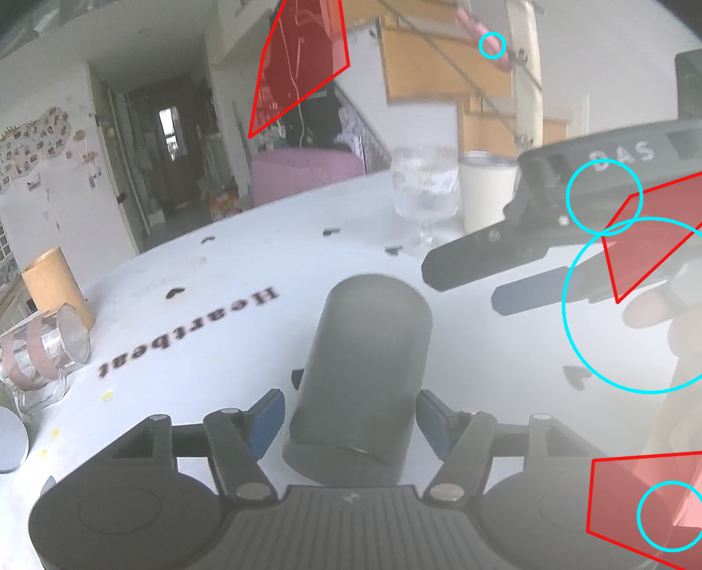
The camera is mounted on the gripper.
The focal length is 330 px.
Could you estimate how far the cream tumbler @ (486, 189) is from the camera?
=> 13.0 inches
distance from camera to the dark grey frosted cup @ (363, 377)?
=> 4.9 inches
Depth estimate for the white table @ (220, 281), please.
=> 14.9 inches
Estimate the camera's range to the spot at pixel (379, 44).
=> 23.3 inches
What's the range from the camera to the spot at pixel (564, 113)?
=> 27.4 inches
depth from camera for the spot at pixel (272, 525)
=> 1.9 inches
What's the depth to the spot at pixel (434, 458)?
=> 6.8 inches
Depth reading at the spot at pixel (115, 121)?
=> 91.5 inches
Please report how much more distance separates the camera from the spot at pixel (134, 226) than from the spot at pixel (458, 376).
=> 86.6 inches
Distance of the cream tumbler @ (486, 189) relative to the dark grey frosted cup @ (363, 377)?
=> 12.1 inches
